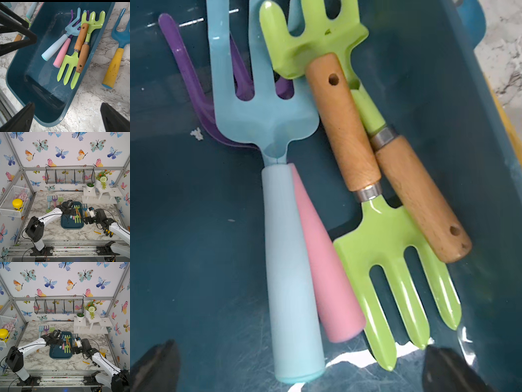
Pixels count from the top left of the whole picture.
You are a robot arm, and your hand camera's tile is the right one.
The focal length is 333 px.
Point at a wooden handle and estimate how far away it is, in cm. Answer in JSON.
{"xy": [344, 124], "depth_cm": 20.0}
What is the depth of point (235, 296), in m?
0.209
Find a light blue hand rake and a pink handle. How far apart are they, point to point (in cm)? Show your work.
Light blue hand rake: pixel (282, 228), depth ≈ 17.5 cm
Pink handle: pixel (320, 275), depth ≈ 17.9 cm
Difference across the image ≈ 3.1 cm
Depth difference = 17.9 - 17.5 = 0.4 cm
Total distance = √(difference across the image² + depth difference²) = √(3.1² + 0.4²) = 3.1 cm
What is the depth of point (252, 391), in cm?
20.5
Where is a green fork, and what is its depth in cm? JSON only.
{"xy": [396, 263], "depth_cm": 22.1}
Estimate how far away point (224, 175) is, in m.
0.215
